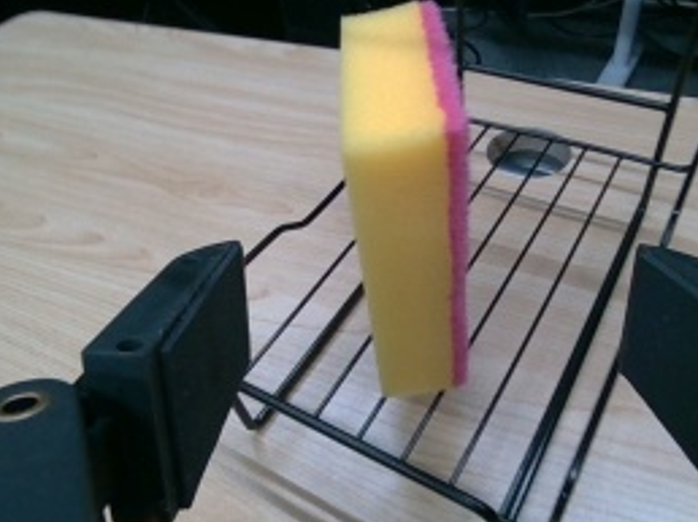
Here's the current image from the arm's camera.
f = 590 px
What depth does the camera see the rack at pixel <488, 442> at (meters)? 0.230
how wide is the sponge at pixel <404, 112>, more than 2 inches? no
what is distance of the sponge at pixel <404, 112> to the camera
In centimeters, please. 13.8
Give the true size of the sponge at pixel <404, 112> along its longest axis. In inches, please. 4.9
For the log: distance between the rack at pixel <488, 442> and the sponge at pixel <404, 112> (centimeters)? 14.5
